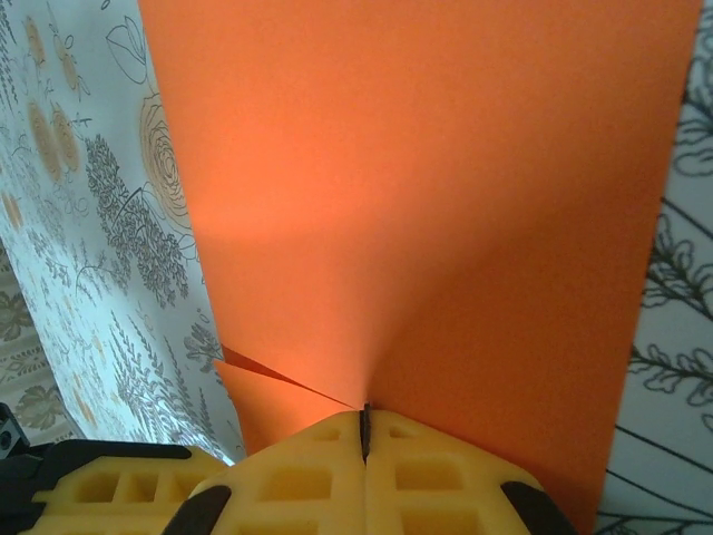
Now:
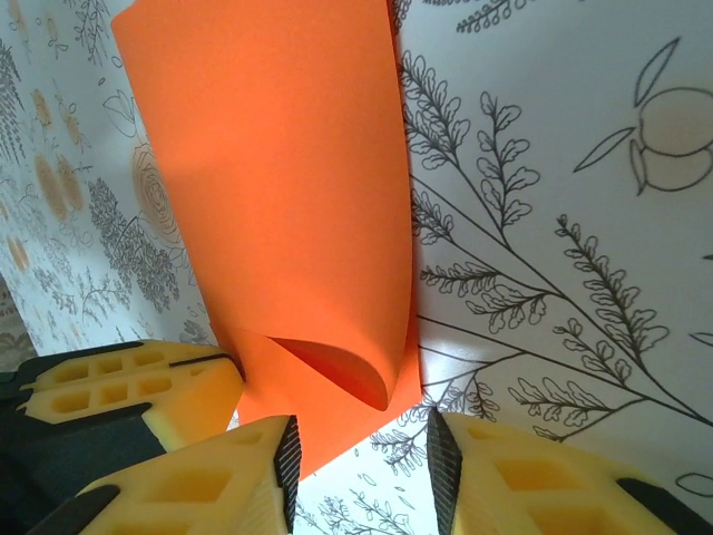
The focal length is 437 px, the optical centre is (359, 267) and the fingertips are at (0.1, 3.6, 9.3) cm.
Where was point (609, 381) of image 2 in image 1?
out of view
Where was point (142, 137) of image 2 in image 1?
[154, 87]
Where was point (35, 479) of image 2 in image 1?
out of view
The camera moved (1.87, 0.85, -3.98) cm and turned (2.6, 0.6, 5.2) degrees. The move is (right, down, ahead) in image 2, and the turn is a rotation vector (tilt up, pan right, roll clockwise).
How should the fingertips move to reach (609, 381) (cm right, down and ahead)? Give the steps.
Match in image 1: out of view, so can't triangulate
Depth by eye ≈ 7.4 cm
Right of the camera = (x - centre x) × depth / focal length = (609 - 359) × 7.4 / 437 = 4.2 cm
Down from the camera = (y - centre y) × depth / focal length = (381 - 267) × 7.4 / 437 = 1.9 cm
From the fingertips = (right, down, depth) - fingertips = (4.2, 1.9, 7.4) - (0.1, 3.6, 9.3) = (4.1, -1.7, -1.9) cm
Between the fingers? no
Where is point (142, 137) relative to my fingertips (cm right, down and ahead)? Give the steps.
Match in image 1: (154, 87)
Lens distortion: small
Without the rotation = (154, 87) rotated by (-2.6, -0.6, -5.2) degrees = (137, 128)
Shift in y = 128 - 137 = -9 px, too small to triangulate
Depth by eye ≈ 15.9 cm
Right of the camera = (x - centre x) × depth / focal length = (142 - 359) × 15.9 / 437 = -7.9 cm
Down from the camera = (y - centre y) × depth / focal length = (137 - 267) × 15.9 / 437 = -4.7 cm
From the fingertips = (right, down, depth) - fingertips = (-7.9, -4.7, 15.9) - (0.1, 3.6, 9.3) = (-8.0, -8.3, 6.6) cm
Between the fingers? no
